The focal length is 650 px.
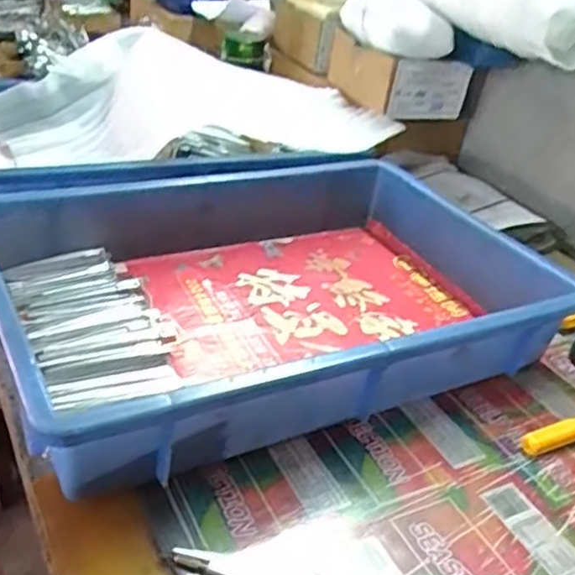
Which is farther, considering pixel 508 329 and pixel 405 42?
pixel 405 42

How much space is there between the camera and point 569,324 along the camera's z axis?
61.2cm

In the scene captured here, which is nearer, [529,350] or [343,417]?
[343,417]

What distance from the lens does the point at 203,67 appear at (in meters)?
0.848

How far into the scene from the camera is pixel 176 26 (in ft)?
3.489

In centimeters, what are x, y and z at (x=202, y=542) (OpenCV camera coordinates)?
(-4.8, 14.5, 36.3)

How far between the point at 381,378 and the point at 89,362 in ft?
0.673

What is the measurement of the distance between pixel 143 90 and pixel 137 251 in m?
0.310

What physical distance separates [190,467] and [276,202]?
1.100ft

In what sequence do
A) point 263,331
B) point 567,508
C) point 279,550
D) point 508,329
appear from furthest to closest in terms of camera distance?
1. point 263,331
2. point 508,329
3. point 567,508
4. point 279,550

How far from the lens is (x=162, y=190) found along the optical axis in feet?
1.916

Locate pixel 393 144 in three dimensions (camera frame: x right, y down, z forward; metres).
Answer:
(0.122, -0.165, 0.760)

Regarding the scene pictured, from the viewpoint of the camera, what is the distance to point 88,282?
542 mm

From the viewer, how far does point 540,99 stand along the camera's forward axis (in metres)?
0.763

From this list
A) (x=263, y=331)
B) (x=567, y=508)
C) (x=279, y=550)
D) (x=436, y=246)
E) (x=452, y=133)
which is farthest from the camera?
(x=452, y=133)

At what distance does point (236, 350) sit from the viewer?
514mm

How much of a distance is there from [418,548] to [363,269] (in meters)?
0.318

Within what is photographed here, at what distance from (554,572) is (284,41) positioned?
79.9cm

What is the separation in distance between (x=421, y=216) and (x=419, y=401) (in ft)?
0.772

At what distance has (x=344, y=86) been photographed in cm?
84.0

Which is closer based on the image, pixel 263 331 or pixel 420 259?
pixel 263 331

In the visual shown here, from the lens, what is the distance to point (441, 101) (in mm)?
796

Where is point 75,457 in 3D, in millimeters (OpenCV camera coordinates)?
(-110, 89, 332)
